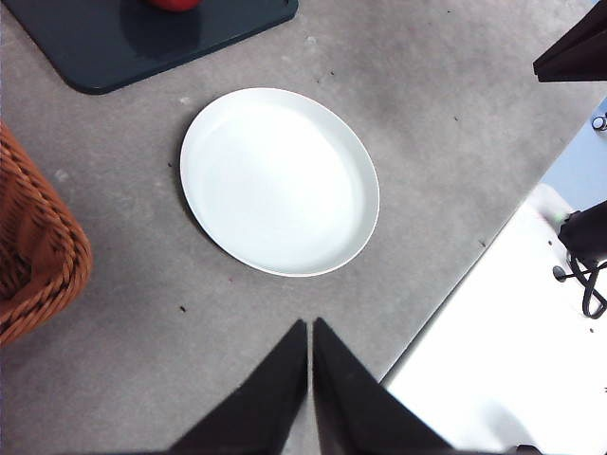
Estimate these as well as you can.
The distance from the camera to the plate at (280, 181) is 0.399 meters.
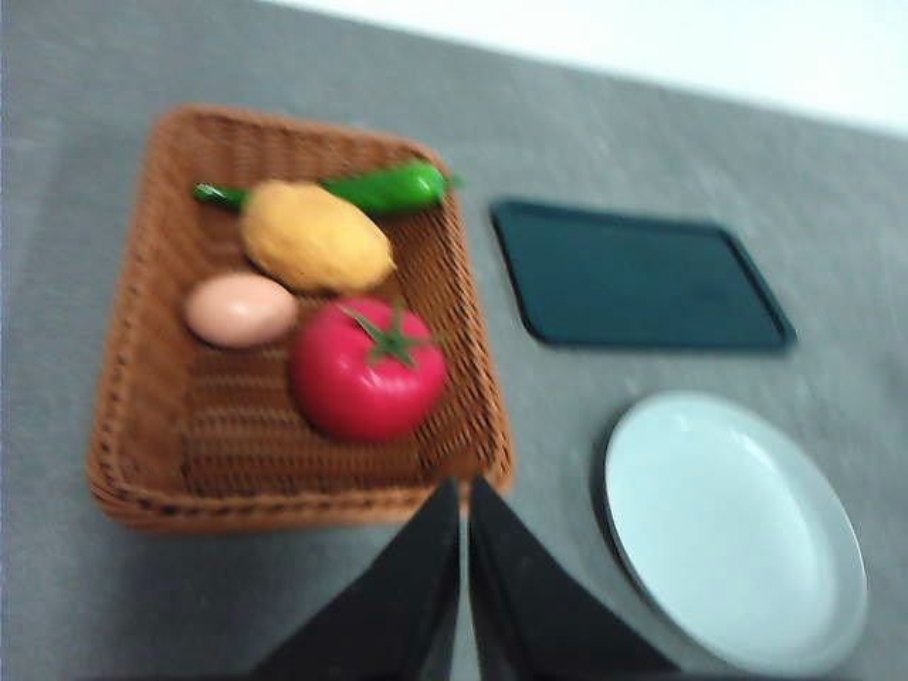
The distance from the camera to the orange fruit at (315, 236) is 0.384 meters.
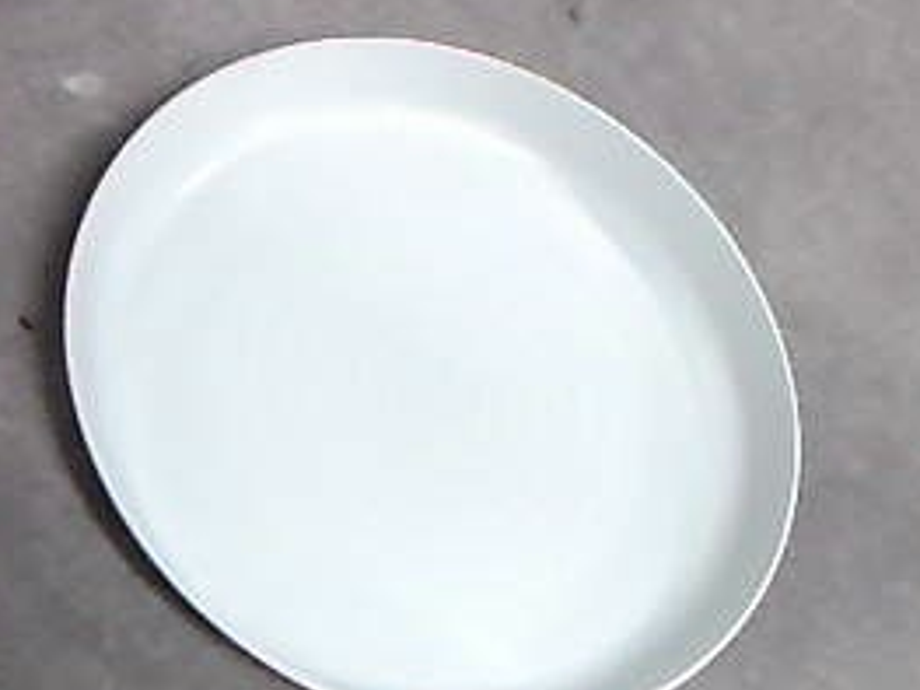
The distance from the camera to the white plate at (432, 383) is 0.399 meters.
